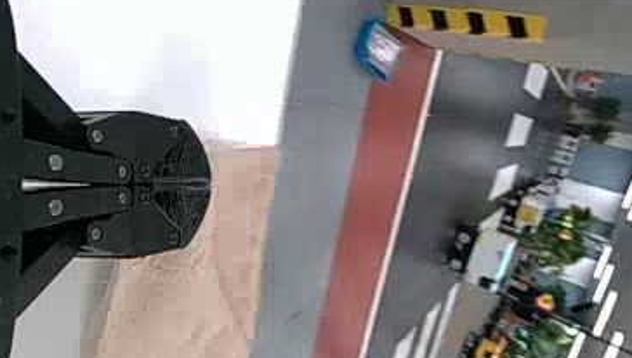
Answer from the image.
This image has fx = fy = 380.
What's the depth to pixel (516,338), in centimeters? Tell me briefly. 1141 cm from the camera.
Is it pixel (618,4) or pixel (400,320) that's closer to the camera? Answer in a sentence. Pixel (618,4) is in front.
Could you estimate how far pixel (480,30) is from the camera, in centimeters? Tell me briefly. Somewhere near 177 cm.
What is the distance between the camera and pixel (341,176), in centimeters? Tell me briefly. About 218 cm.
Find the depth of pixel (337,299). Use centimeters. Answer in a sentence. That's 264 cm.
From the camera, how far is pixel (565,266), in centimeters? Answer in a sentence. It's about 767 cm away.
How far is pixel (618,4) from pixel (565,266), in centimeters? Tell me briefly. 794 cm
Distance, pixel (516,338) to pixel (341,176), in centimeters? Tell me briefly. Looks like 1221 cm.
